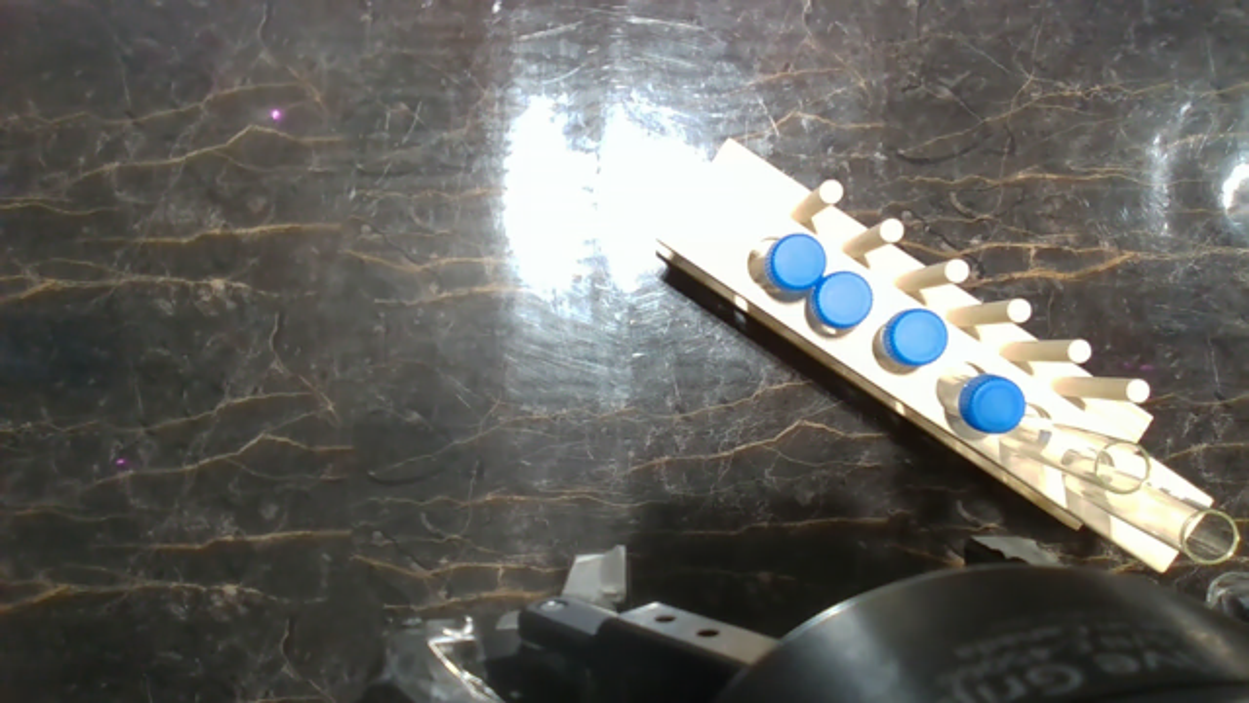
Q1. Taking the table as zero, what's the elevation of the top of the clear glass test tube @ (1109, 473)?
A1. Measured up from the table, the highest point of the clear glass test tube @ (1109, 473) is at 6.6 inches.

